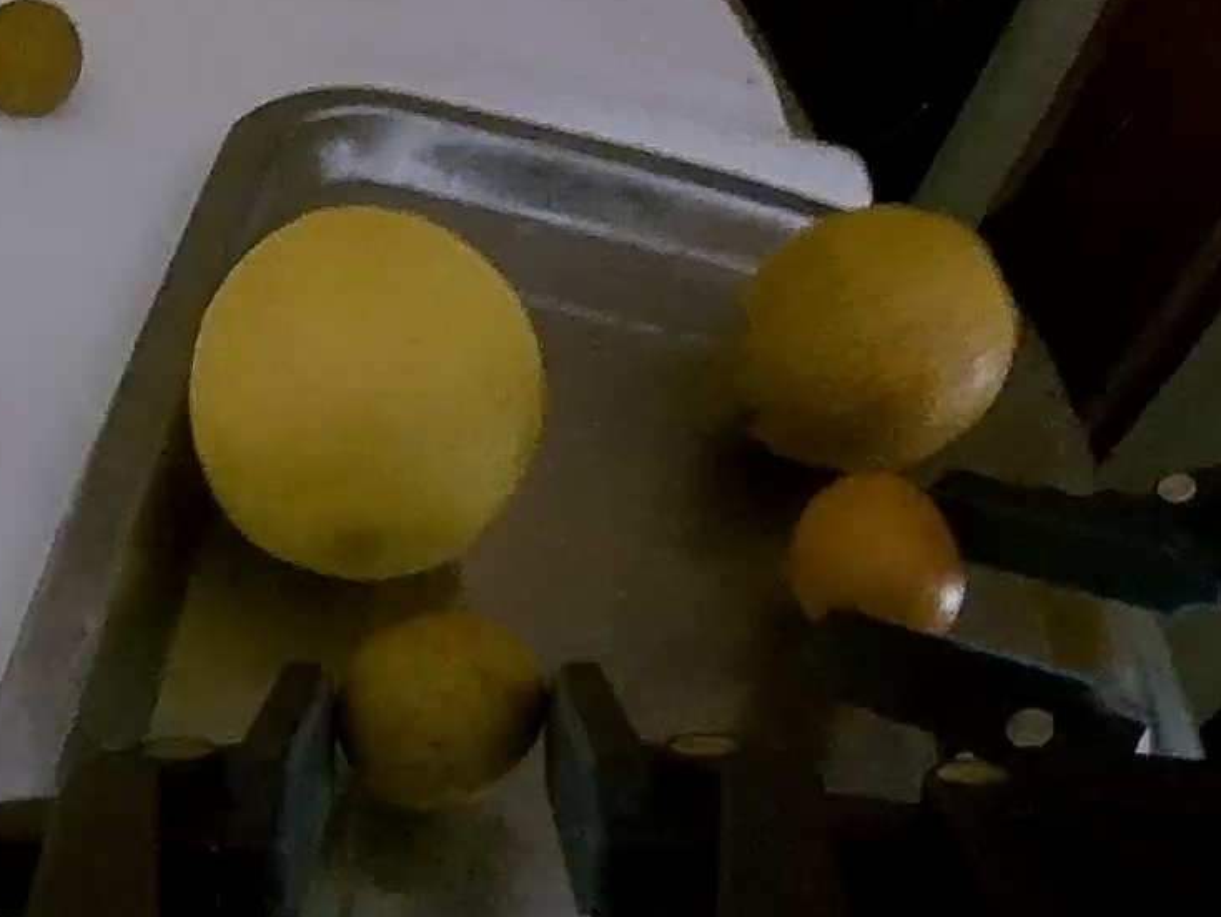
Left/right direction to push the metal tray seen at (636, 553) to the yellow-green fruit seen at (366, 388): left.
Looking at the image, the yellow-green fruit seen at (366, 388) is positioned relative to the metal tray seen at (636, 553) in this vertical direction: up.
